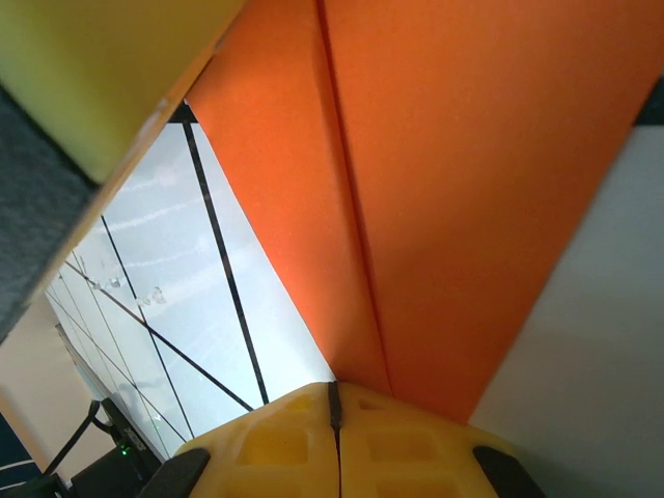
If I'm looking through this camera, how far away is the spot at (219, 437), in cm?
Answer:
It's about 6.7 cm away.
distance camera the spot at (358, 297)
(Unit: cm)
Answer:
Looks like 7.6 cm.
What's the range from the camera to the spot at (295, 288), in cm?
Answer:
Approximately 8.9 cm.
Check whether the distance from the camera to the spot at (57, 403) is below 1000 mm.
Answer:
yes
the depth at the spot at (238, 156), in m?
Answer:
0.083 m from the camera.
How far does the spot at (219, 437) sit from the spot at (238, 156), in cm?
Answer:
The distance is about 5.2 cm.
